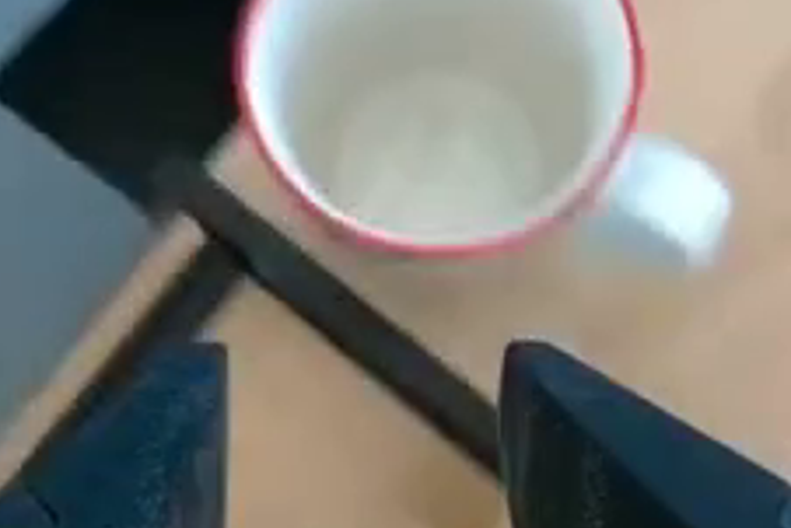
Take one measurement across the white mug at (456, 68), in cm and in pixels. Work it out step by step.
Actual size ≈ 8.3 cm
Endpoints: (236, 62), (642, 74)
Apparent size = √((642 - 236)² + (74 - 62)²) = 406 px
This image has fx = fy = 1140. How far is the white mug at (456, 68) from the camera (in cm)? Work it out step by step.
Depth = focal length · actual size / apparent size = 1140 · 8.3 / 406 = 23.3 cm
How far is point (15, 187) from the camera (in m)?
1.368
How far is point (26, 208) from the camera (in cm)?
135.9
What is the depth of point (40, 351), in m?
1.315
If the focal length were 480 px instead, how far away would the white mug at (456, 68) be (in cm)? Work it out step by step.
Depth = focal length · actual size / apparent size = 480 · 8.3 / 406 = 9.8 cm
